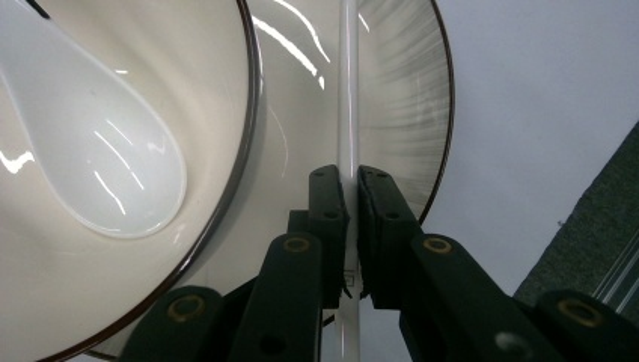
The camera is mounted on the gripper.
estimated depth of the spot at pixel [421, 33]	11.8 cm
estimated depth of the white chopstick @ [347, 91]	10.0 cm
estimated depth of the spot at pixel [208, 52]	11.6 cm
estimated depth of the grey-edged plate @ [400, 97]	12.5 cm
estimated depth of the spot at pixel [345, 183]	9.7 cm
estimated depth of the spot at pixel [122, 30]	11.4 cm
